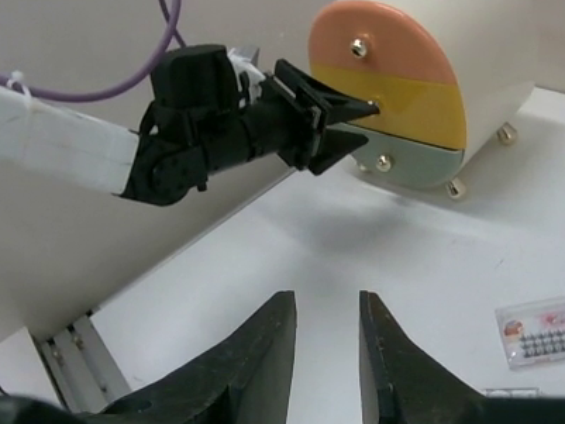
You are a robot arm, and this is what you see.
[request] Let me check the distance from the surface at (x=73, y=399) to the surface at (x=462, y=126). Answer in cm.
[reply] about 54.3 centimetres
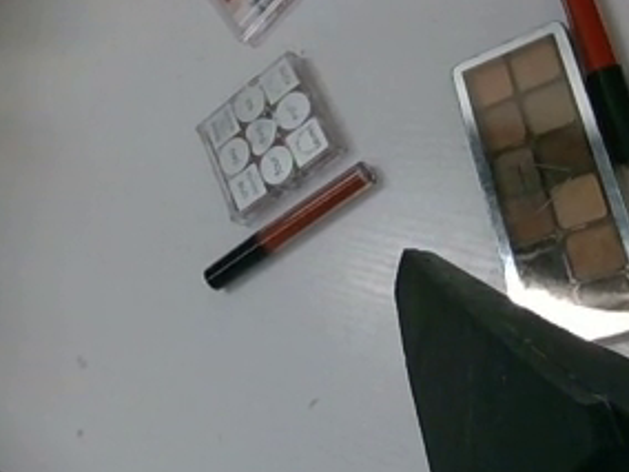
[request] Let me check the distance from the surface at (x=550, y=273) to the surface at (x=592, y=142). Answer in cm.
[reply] about 5.5 centimetres
